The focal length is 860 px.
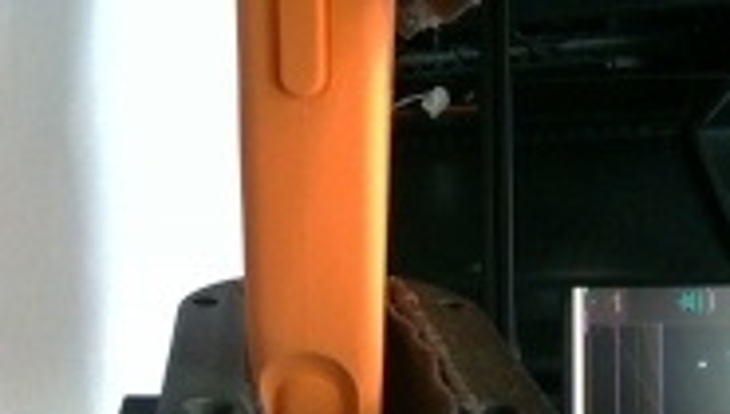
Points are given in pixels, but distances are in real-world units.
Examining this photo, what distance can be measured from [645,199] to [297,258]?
5.334 ft

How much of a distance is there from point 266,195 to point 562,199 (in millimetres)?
1588

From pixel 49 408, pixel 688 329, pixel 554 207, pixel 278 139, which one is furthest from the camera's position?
pixel 554 207

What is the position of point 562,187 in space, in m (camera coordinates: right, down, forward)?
(0.351, -0.031, 1.644)

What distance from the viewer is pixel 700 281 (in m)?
1.446

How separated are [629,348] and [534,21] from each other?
545mm

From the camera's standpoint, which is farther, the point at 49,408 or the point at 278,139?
the point at 49,408

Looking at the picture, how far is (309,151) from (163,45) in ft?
0.591

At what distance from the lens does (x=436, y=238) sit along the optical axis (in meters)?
1.549

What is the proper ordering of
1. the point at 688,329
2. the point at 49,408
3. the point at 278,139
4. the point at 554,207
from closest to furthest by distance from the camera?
the point at 278,139, the point at 49,408, the point at 688,329, the point at 554,207

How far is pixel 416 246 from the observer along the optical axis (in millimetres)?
1539

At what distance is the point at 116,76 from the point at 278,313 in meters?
0.150

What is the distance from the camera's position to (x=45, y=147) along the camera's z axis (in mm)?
177

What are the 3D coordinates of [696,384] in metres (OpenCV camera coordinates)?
(0.520, 0.287, 1.435)

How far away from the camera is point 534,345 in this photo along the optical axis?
154.6 cm

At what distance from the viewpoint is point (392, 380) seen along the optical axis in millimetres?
93

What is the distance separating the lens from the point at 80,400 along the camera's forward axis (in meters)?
0.185

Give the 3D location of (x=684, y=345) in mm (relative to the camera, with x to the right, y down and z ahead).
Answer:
(503, 225, 1442)

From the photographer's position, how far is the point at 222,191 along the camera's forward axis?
0.287 m

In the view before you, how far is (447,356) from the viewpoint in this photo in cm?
8.8

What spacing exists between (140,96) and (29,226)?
66mm

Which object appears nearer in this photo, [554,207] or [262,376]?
[262,376]

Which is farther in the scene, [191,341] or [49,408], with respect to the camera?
[49,408]
